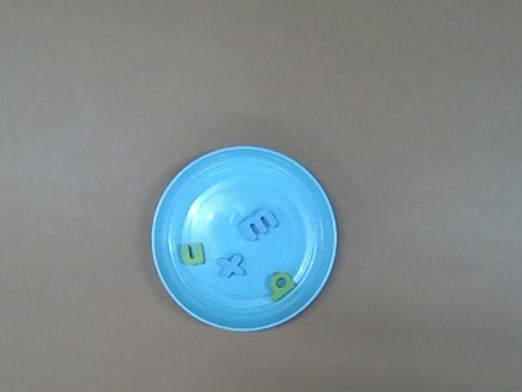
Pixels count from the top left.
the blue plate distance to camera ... 24.5 in.
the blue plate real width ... 7.8 in.
